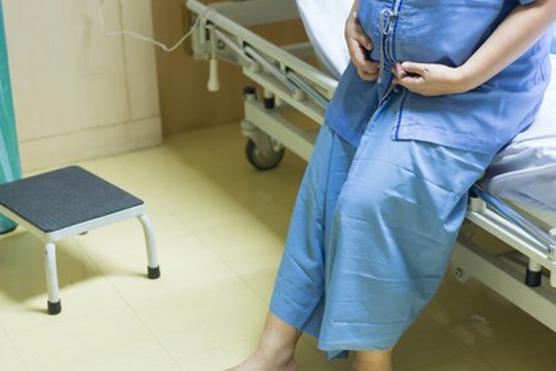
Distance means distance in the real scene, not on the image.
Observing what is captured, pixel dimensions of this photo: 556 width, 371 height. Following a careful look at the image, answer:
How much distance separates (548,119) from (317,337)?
67 centimetres

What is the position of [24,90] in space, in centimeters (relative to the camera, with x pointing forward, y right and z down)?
(337, -78, -29)

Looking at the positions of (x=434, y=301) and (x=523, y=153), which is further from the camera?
(x=434, y=301)

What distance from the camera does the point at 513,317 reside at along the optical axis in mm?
2568

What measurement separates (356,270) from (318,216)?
7.0 inches

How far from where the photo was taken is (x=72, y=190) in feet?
9.08

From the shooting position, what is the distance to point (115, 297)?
8.87 feet

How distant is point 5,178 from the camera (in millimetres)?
3006

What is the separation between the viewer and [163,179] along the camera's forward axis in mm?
3408

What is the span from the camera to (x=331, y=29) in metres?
2.72

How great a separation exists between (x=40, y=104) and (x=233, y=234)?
0.83 meters

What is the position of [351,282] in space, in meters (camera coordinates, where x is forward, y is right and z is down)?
(2.14, 0.15, 0.19)

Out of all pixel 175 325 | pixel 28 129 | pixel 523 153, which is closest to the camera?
pixel 523 153

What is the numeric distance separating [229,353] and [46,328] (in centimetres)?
45

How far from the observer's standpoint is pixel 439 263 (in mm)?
2172

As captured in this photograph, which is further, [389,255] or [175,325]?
[175,325]

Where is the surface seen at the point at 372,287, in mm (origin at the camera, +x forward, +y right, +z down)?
(2147, 188, 202)

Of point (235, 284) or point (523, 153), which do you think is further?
point (235, 284)

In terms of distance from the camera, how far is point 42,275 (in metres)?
2.81

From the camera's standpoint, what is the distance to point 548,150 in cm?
205

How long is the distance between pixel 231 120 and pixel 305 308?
1.66 m

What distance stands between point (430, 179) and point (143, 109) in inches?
65.9

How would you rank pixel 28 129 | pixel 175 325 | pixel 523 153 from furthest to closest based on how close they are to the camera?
1. pixel 28 129
2. pixel 175 325
3. pixel 523 153
